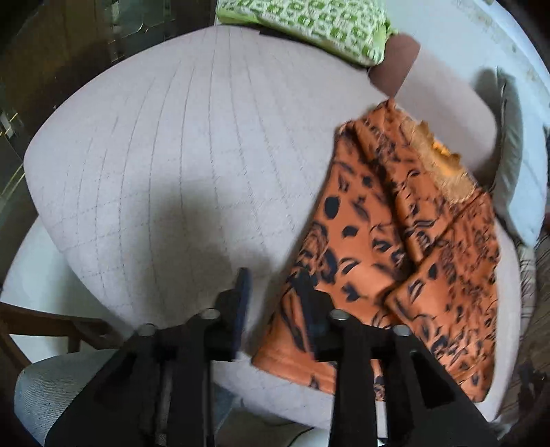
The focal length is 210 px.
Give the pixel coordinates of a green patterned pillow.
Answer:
(310,23)

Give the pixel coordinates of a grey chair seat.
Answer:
(51, 388)

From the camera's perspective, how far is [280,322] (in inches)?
6.01

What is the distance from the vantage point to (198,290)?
0.163 metres

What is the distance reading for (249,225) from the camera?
0.200 metres

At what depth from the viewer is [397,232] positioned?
0.716ft

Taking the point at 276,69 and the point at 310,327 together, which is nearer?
the point at 310,327

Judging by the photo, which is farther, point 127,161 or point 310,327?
point 127,161

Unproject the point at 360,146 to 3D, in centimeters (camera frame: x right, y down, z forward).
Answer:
(12.3, -11.0, 26.4)

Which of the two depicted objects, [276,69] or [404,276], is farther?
[276,69]

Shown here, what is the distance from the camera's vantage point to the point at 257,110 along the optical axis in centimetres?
27.9

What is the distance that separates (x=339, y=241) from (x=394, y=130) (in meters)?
0.256

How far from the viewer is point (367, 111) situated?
1.190ft

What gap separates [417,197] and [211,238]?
263 millimetres

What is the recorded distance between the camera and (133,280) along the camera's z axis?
154 mm

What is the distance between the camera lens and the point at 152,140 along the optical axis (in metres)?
0.221

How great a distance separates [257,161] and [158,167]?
4.47 inches

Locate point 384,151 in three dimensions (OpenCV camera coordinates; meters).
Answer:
(0.159, -0.104, 0.257)

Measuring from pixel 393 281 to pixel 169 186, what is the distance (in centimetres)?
25.1

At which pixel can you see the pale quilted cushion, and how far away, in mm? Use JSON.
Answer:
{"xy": [178, 164], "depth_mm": 212}
